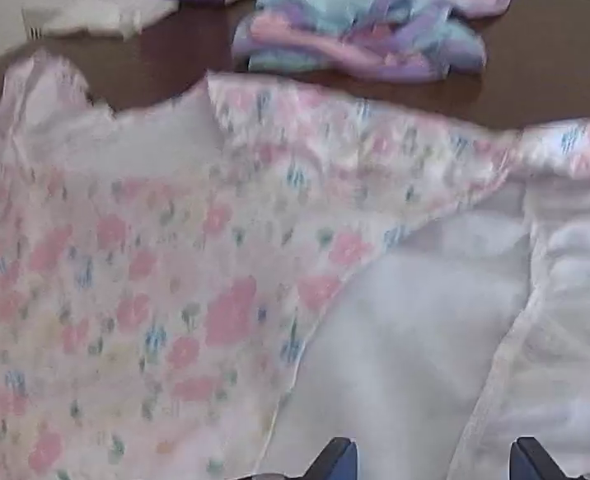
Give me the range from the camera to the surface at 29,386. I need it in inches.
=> 8.9 in
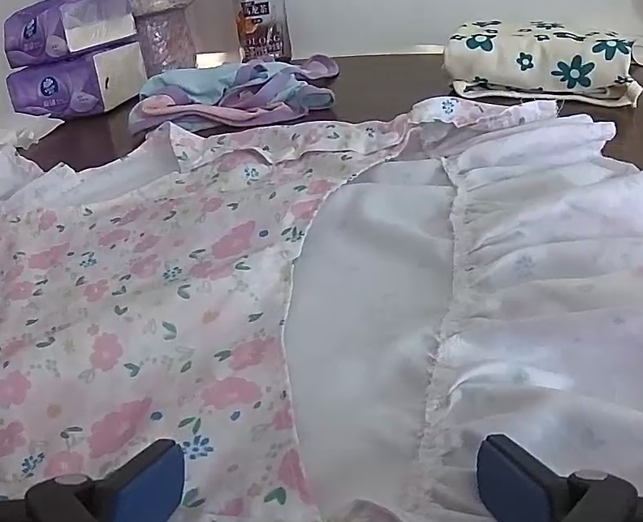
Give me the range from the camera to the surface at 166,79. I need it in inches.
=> 20.8 in
